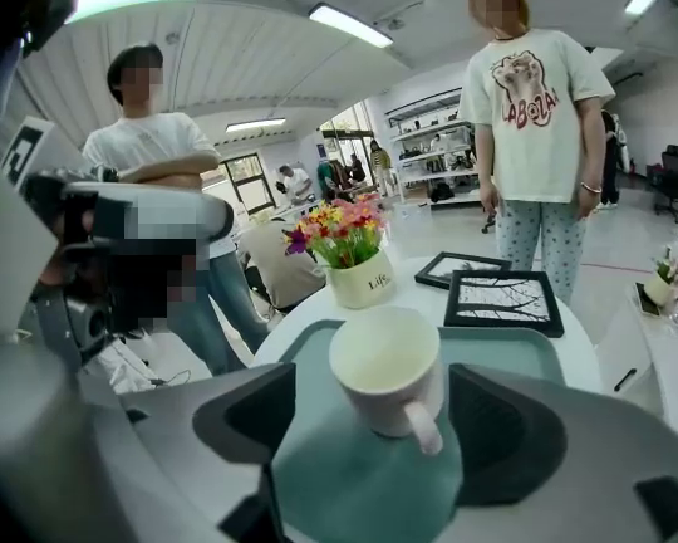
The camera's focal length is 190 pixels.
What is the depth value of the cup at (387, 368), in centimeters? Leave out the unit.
11

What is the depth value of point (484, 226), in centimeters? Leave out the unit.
185

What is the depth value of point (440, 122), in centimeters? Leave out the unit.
222

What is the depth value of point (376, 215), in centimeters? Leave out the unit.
25

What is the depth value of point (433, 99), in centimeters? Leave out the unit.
206

